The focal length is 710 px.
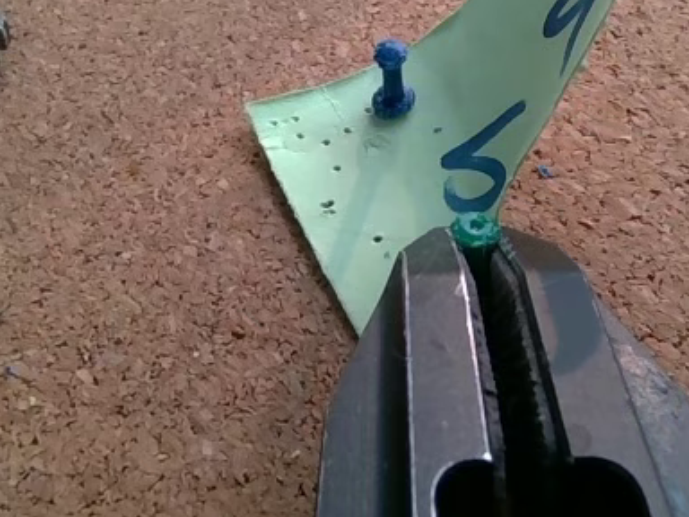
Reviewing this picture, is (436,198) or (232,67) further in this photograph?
(232,67)

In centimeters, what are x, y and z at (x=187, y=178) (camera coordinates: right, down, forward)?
(-2.6, -1.3, 11.9)

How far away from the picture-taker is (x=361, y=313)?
0.102 m

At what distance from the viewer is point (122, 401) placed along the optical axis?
0.100 meters

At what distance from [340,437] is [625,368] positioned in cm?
2.7

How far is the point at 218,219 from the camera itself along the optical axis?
0.375ft

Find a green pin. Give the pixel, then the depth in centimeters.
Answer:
(476, 232), 9.4 centimeters

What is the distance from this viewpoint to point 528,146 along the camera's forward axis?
4.26 inches

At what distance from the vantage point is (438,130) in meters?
0.119

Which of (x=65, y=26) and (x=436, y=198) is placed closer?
(x=436, y=198)

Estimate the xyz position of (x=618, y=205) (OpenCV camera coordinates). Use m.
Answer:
(0.043, -0.008, 0.108)

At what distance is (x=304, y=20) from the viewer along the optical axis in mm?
137

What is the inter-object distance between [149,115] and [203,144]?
1.3cm

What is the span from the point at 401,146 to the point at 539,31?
29 millimetres

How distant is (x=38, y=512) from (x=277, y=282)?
0.043 metres

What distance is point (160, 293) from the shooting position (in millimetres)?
108

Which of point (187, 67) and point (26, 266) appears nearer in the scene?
point (26, 266)

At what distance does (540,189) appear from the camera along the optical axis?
0.365 feet
